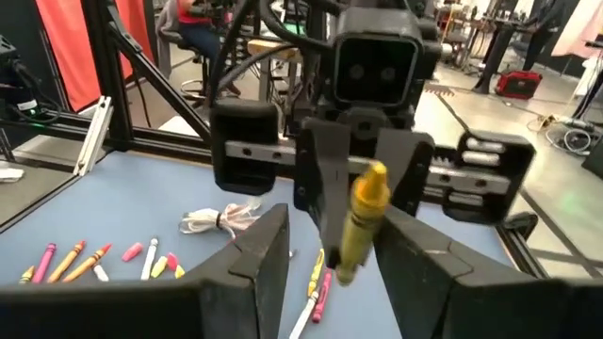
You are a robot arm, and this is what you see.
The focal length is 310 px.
Which sideways direction, right or left, would not bring the gripper nearer to the orange-red crayon seen at (99, 253) as the camera sees it?
right
Tapping the yellow crayon seen at (160, 265) on its left edge sends it which way, toward the centre or away from the centre of the image?
toward the centre
Suppose you trimmed away the left half of the picture. Would most of the orange-red crayon seen at (99, 253) remain?
no
If you covered the right half of this photo with your hand, would most of the yellow-orange crayon seen at (73, 252) still be visible?
yes
Taking the gripper as zero, is the yellow-orange crayon seen at (73, 252)'s sideways error toward the camera's right or left?
left
